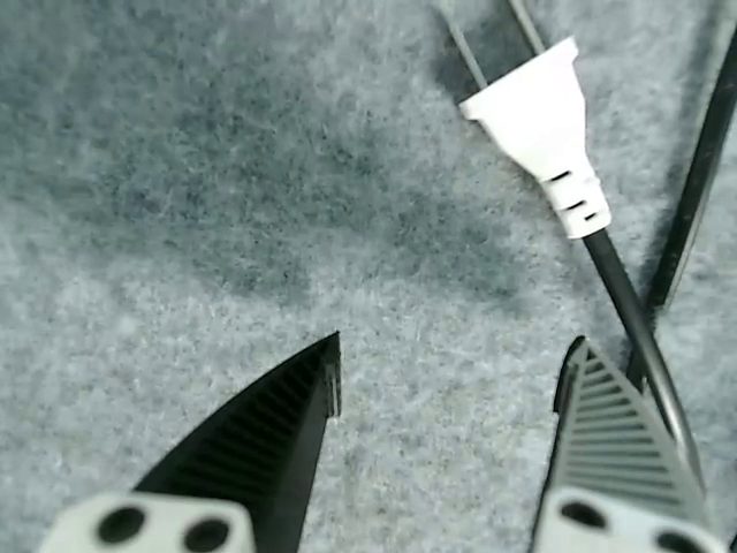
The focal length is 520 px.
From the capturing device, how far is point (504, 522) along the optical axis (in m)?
0.16

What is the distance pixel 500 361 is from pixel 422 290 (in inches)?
1.17

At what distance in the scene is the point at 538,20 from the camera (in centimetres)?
10.9

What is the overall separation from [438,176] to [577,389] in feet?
0.18

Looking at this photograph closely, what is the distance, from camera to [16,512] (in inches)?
6.31

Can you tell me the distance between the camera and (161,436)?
0.15 m

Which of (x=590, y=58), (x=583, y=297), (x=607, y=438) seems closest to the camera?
(x=607, y=438)

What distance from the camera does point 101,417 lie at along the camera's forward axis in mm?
147

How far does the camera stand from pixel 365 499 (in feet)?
0.52

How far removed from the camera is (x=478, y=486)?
6.11 inches

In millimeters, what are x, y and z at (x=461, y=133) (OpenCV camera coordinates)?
(21, -32, 117)

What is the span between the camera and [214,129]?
0.12 metres

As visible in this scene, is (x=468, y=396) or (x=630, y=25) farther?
(x=468, y=396)

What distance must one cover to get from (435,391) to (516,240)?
4.7 cm

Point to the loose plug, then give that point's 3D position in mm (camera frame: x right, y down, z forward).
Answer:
(540, 114), at (35, -32, 104)

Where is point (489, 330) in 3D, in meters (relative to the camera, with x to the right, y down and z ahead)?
(0.032, 0.014, 0.135)

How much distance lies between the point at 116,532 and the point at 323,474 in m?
0.09

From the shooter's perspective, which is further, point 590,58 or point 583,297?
point 583,297
